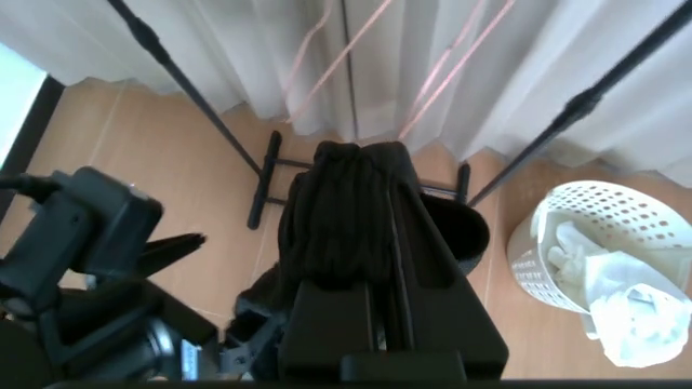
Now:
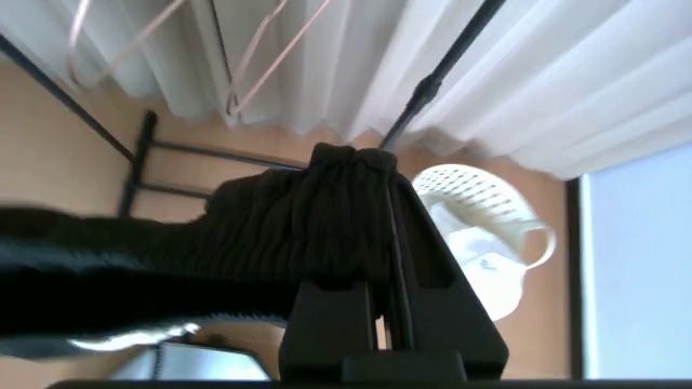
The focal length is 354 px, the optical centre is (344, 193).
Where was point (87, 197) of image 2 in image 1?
[225, 208]
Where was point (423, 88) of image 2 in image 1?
[578, 103]
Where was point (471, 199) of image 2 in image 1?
[612, 219]
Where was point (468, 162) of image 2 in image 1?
[607, 177]
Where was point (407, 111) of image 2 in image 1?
[551, 128]
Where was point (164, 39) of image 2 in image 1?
[298, 68]
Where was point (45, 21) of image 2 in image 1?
[205, 61]
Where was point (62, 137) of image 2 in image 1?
[207, 156]
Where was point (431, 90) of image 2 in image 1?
[589, 105]
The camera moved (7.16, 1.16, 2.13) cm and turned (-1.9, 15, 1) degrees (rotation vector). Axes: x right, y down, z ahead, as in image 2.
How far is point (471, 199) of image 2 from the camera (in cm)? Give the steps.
In image 1: (612, 219)
Lens distortion: small
Without the rotation = (612, 219) rotated by (1.9, -15, -1) degrees = (488, 201)
Disparity in x = 488 - 471 = 17 px
Pixels from centre = 488 - 344 = 144 px
Depth = (focal length * move right - pixels from centre * move ahead) / disparity = (354 * 7.16 - 144 * 2.13) / 17 = (2534.64 - 306.72) / 17 = 2227.92 / 17 = 131.1 cm
